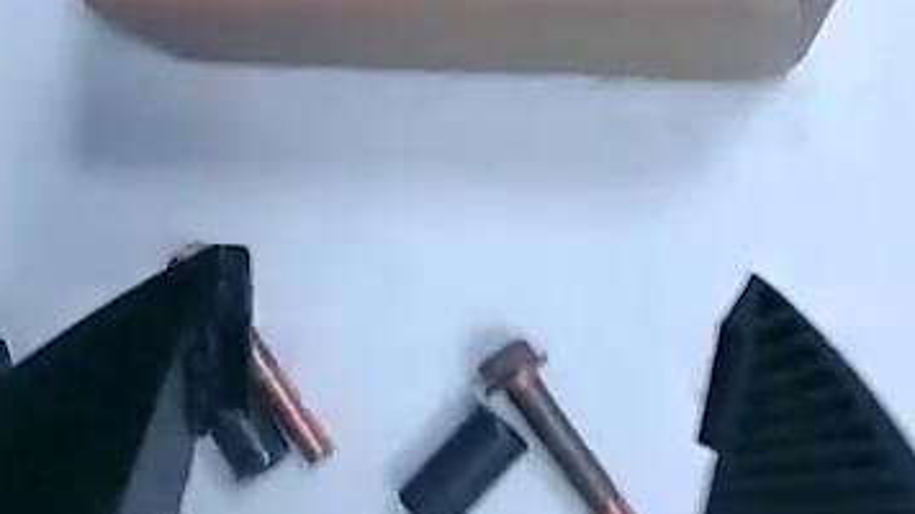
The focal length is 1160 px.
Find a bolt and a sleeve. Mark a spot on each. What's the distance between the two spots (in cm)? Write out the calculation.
Bolt: pixel (579, 476), depth ≈ 29.6 cm
Sleeve: pixel (451, 476), depth ≈ 30.4 cm
Offset across the image ≈ 3.2 cm
Depth offset = 30.4 − 29.6 = 0.8 cm
Distance = √(offset across the image² + depth offset²) = √(3.2² + 0.8²) = 3.3 cm
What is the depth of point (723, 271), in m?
0.305
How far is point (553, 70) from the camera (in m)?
0.328
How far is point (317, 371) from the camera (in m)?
0.333
